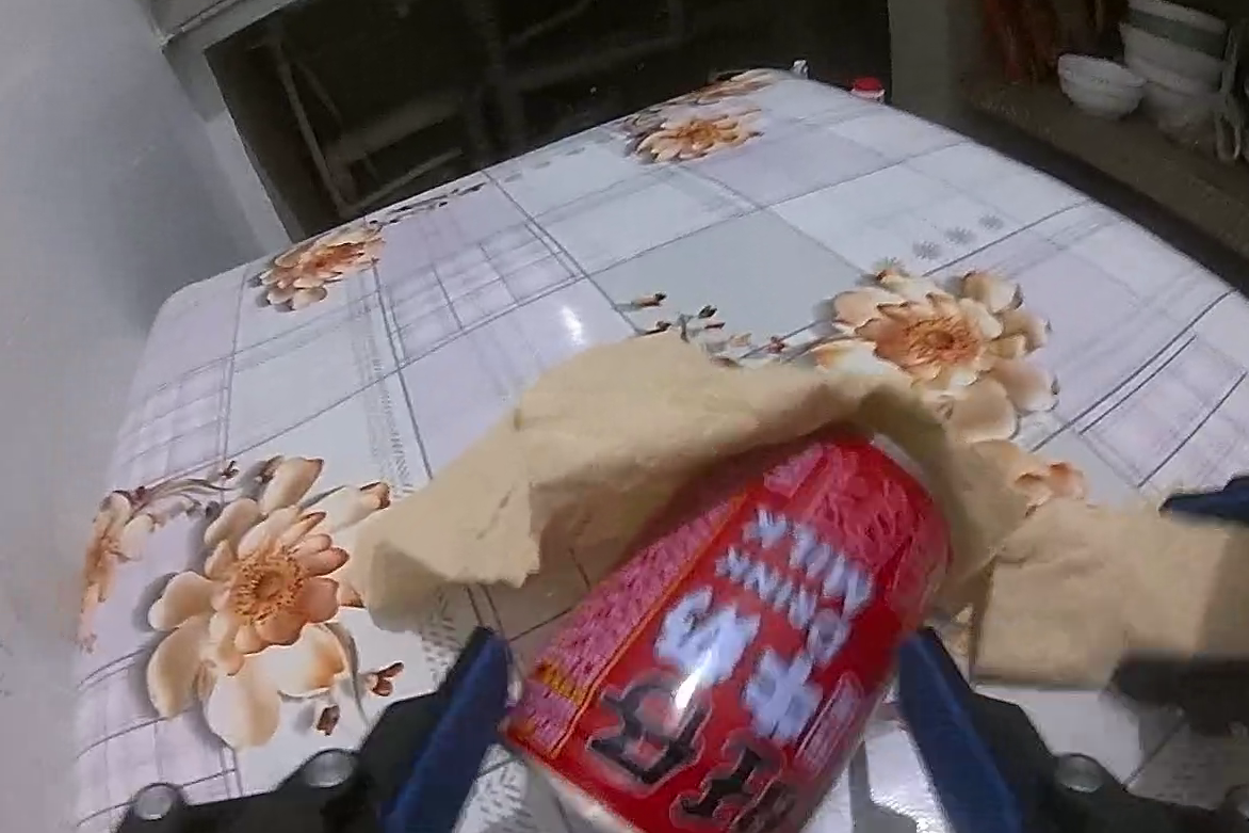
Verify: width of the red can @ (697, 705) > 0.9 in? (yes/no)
Yes
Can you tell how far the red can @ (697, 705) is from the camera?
Roughly 3.8 in from the viewpoint.
